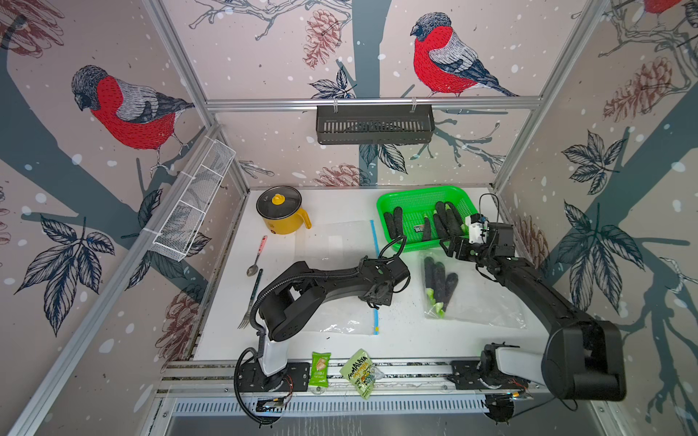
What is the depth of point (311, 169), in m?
1.21
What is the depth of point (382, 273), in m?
0.67
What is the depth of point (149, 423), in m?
0.70
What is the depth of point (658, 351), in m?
0.58
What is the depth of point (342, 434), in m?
0.67
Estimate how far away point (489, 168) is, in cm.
120.5
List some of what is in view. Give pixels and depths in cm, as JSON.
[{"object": "small green snack packet", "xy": [319, 376], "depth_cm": 73.5}, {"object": "white wire mesh basket", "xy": [181, 223], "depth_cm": 82.8}, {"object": "eggplant in basket", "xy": [456, 225], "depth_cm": 102.7}, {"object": "black hanging wire shelf", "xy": [355, 125], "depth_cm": 108.3}, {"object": "green printed snack bag", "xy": [359, 368], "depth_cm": 75.2}]
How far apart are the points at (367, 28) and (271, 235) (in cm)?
80.0
